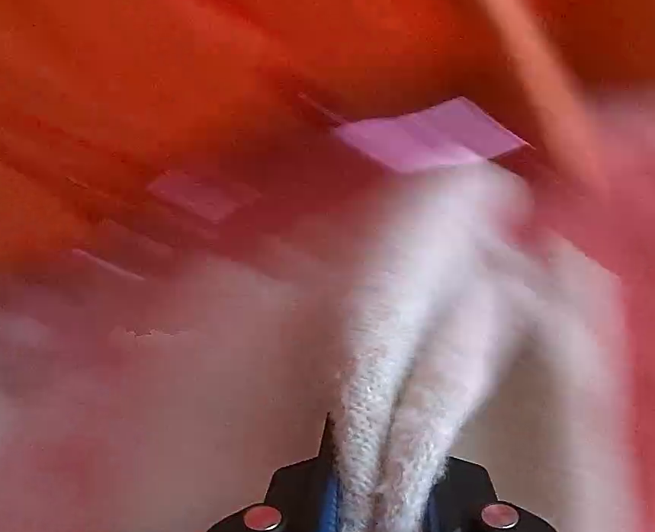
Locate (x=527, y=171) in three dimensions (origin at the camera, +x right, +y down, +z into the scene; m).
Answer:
(0.122, -0.061, 0.269)

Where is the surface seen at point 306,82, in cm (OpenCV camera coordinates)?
(-2.1, -16.1, 39.0)

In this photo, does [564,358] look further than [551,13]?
No

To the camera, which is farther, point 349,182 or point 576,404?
point 349,182

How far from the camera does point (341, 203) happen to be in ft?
1.142

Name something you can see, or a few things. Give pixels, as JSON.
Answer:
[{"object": "white garment", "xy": [422, 331]}]

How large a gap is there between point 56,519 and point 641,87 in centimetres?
57.7

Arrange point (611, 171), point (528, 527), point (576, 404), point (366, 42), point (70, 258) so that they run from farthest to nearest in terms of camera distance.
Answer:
point (70, 258) → point (366, 42) → point (611, 171) → point (576, 404) → point (528, 527)

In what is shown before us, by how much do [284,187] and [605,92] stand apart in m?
0.277

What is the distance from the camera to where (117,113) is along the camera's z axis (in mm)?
449

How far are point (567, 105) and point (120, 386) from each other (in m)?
0.406

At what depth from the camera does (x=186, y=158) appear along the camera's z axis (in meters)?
0.500

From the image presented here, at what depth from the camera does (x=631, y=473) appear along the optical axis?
0.464 ft

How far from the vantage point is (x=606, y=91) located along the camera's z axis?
11.24 inches

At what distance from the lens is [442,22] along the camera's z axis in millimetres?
298

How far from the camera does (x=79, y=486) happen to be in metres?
0.316

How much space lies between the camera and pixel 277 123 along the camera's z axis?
1.454ft

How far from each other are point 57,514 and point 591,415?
1.311ft
